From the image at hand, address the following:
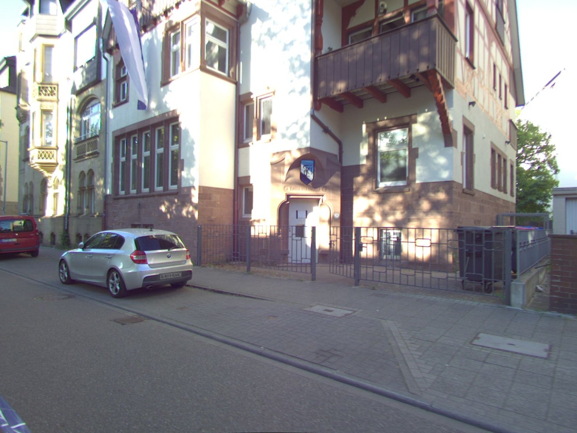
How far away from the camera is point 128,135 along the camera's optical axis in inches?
584

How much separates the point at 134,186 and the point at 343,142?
907 cm

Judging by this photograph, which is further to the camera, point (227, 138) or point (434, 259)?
point (227, 138)

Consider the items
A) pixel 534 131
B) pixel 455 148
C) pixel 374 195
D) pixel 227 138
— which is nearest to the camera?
pixel 455 148

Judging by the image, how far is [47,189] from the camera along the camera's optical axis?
19.9m

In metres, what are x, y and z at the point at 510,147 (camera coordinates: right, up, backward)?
(10.68, 3.22, -17.77)

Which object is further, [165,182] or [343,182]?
[165,182]

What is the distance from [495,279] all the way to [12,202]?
34.4 m

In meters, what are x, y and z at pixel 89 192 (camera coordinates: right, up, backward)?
(-9.78, 1.16, -17.30)

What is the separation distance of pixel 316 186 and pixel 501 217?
831 cm

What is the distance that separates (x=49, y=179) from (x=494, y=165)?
73.3ft

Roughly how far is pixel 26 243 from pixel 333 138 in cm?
1325

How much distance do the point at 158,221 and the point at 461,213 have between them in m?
10.0

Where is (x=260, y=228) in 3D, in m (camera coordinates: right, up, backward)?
(-0.96, -0.38, -12.16)

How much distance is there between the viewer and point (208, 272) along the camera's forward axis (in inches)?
395

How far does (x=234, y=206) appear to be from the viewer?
41.9 feet

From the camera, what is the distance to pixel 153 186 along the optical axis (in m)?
13.6

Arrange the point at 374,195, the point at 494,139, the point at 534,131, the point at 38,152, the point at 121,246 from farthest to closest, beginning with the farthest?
the point at 534,131
the point at 38,152
the point at 494,139
the point at 374,195
the point at 121,246

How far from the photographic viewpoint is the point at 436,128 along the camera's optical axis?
10346mm

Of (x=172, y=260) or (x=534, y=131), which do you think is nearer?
(x=172, y=260)

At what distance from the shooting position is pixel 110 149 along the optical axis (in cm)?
1552

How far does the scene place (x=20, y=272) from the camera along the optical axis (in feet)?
35.6

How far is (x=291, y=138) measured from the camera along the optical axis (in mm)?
11355
